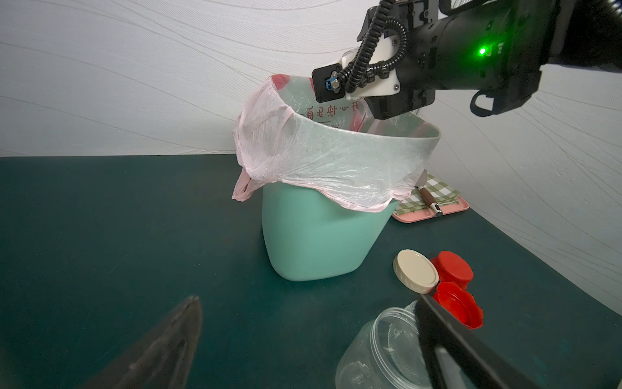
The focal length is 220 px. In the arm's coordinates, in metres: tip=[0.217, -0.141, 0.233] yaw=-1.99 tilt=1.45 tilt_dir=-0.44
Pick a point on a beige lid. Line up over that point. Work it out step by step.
Beige lid: pixel (413, 268)
Going straight down, the gripper lands: below the picture
Offset right in the picture ≈ 0.250 m
Offset up in the picture ≈ 0.213 m
Picture right, in the arm's axes = (cos(yaw), sin(yaw)) = (cos(-1.99), sin(-1.99)) = (-0.407, -0.913)
Picture up, in the arm's axes = (-sin(yaw), cos(yaw)) = (0.913, -0.407)
Move = offset right × picture right + offset up × picture up = 0.250 × (-0.407, -0.913) + 0.213 × (0.913, -0.407) = (0.093, -0.315) m
Goal = tip + move = (0.217, -0.141) + (0.093, -0.315) = (0.310, -0.456) m
Length of the move = √(0.093² + (-0.315)²) = 0.328 m
Lined up already (within 0.02 m)? 0.328 ≥ 0.02, so no
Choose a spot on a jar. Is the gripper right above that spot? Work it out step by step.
Jar: pixel (381, 362)
Going straight down, the gripper lands: below the picture
Offset right in the picture ≈ 0.091 m
Offset up in the picture ≈ 0.029 m
Picture right, in the arm's axes = (cos(yaw), sin(yaw)) = (cos(-1.99), sin(-1.99)) = (-0.407, -0.913)
Picture up, in the arm's axes = (-sin(yaw), cos(yaw)) = (0.913, -0.407)
Move = offset right × picture right + offset up × picture up = 0.091 × (-0.407, -0.913) + 0.029 × (0.913, -0.407) = (-0.011, -0.095) m
Goal = tip + move = (0.217, -0.141) + (-0.011, -0.095) = (0.206, -0.236) m
Length of the move = √((-0.011)² + (-0.095)²) = 0.096 m
Lined up (within 0.02 m)? 0.096 ≥ 0.02, so no
